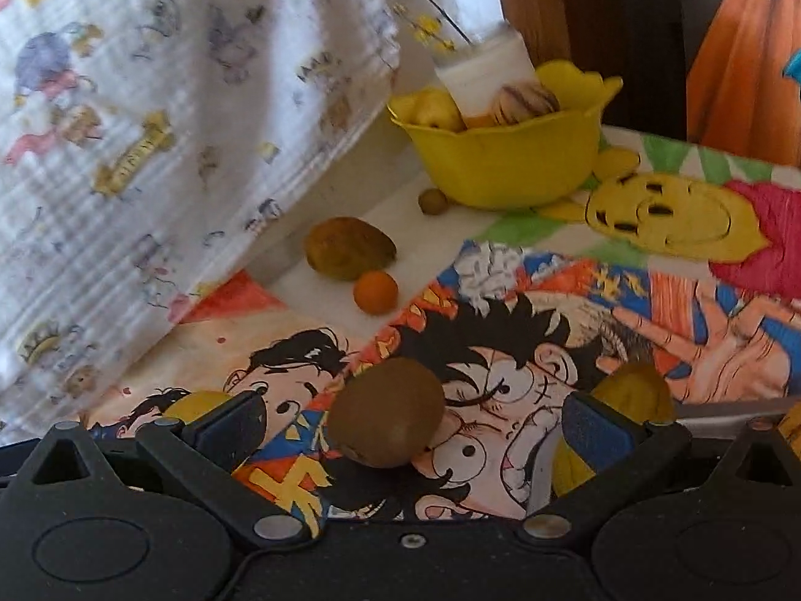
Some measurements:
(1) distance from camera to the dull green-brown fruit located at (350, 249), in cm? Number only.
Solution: 36.0
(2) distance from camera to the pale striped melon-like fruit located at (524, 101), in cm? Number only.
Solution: 31.3
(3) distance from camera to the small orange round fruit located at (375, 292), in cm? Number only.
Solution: 33.4
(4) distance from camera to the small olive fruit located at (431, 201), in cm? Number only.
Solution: 43.4
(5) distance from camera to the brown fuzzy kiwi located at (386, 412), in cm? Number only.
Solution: 21.7
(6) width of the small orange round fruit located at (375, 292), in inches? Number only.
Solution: 1.3
